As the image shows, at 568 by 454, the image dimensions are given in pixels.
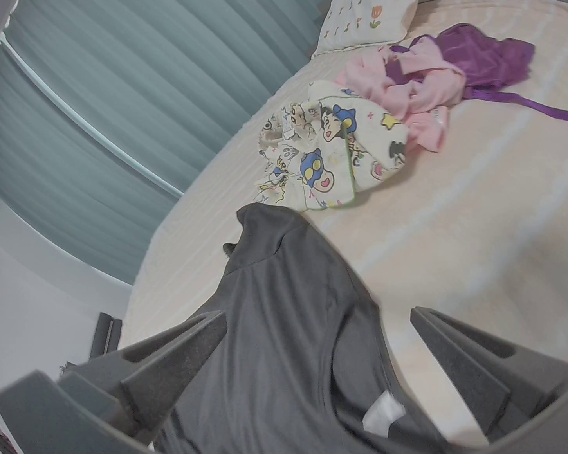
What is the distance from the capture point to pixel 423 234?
157 mm

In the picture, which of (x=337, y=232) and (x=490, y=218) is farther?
(x=337, y=232)

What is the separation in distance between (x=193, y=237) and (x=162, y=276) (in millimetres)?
242

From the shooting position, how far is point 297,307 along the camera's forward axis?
21.3cm

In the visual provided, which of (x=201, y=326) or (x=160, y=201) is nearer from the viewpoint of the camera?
(x=201, y=326)

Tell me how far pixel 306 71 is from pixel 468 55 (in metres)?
0.869

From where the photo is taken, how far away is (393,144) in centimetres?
17.4

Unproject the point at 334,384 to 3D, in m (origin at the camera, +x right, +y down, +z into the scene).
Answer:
(0.039, 0.137, 0.147)

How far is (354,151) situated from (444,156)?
0.102m

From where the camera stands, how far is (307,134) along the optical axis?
0.269m

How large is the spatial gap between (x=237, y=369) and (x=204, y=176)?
3.353 ft

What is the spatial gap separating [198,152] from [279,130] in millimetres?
1338

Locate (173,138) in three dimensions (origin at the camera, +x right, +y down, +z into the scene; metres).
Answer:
(-0.832, -0.630, 1.336)

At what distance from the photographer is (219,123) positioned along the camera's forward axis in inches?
52.71

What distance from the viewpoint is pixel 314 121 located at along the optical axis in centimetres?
23.4

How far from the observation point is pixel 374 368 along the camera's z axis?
5.24 inches

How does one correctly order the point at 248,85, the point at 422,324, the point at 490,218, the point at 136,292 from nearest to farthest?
the point at 422,324 → the point at 490,218 → the point at 136,292 → the point at 248,85

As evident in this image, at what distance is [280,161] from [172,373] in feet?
1.038

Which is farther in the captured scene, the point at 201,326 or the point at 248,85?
the point at 248,85

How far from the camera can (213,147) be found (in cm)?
144.6

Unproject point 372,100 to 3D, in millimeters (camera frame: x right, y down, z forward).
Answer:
(108, -158, 209)

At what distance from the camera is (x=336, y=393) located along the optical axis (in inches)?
5.55

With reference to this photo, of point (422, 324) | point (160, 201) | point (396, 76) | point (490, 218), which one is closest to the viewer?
point (422, 324)
